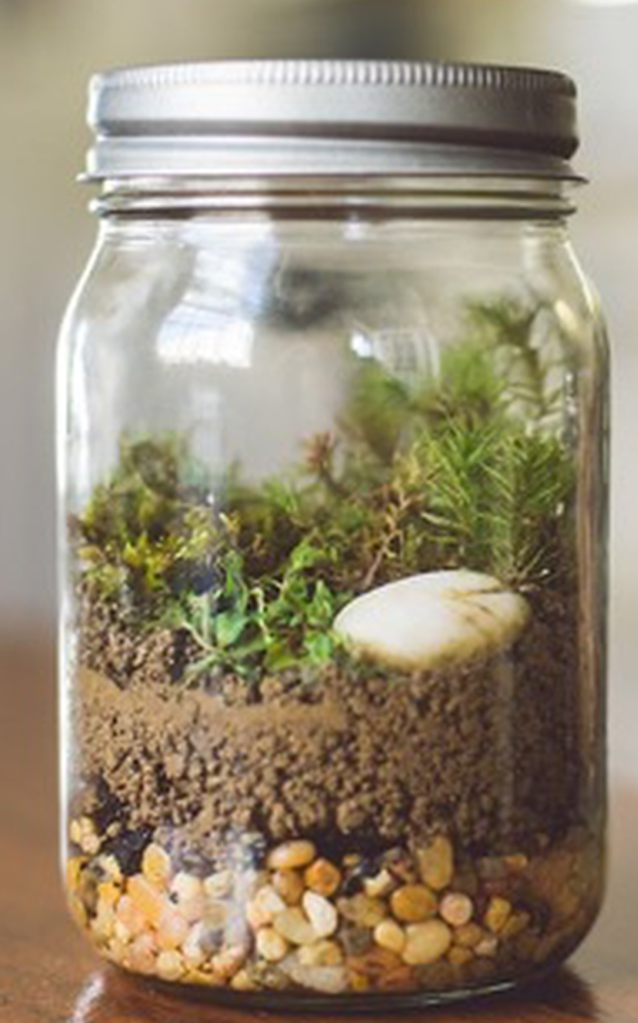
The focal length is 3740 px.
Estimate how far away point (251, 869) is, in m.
0.53
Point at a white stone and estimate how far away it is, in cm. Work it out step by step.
Location: (433, 620)
Edge pixels: (336, 630), (529, 611)
Apparent size = √((529 - 336)² + (630 - 611)²) = 194 px
Actual size ≈ 2.7 cm
Depth = focal length · actual size / apparent size = 3740 · 2.7 / 194 = 52.1 cm
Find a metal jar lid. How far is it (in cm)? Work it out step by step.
Location: (331, 120)
Edge pixels: (91, 120), (574, 120)
Apparent size = 574 - 91 = 483 px
Actual size ≈ 6.9 cm
Depth = focal length · actual size / apparent size = 3740 · 6.9 / 483 = 53.4 cm
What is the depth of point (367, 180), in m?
0.54
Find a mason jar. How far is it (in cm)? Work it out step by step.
Location: (331, 534)
Edge pixels: (331, 68), (345, 1008)
Apparent size = √((345 - 331)² + (1008 - 68)²) = 940 px
Actual size ≈ 13.5 cm
Depth = focal length · actual size / apparent size = 3740 · 13.5 / 940 = 53.7 cm
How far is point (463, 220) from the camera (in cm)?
54.8
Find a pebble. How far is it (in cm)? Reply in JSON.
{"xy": [319, 976], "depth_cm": 52.9}
